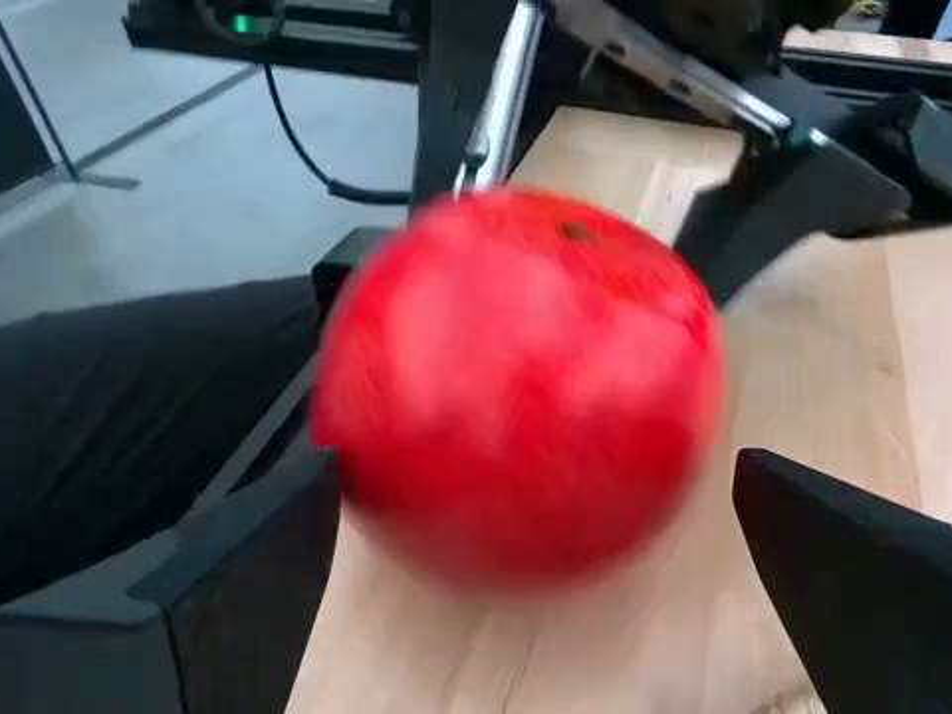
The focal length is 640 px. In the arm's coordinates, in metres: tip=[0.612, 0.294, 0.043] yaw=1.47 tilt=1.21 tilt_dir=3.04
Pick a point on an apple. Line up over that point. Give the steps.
Apple: pixel (518, 387)
Spot straight below the gripper: (551, 467)
Gap right in the picture ≈ -0.006 m
Gap up in the picture ≈ -0.001 m
Picture right, in the arm's axes = (cos(yaw), sin(yaw)) = (cos(1.47), sin(1.47)) = (0.101, 0.995)
Picture up, in the arm's axes = (-sin(yaw), cos(yaw)) = (-0.995, 0.101)
Move = gap right × picture right + gap up × picture up = -0.006 × (0.101, 0.995) + (-0.001) × (-0.995, 0.101) = (0.000, -0.006) m
New position = tip + move = (0.612, 0.294) + (0.000, -0.006) = (0.612, 0.288) m
Distance to move = √(0.000² + (-0.006)²) = 0.006 m
Already lined up (within 0.02 m)? 0.006 < 0.02, so yes
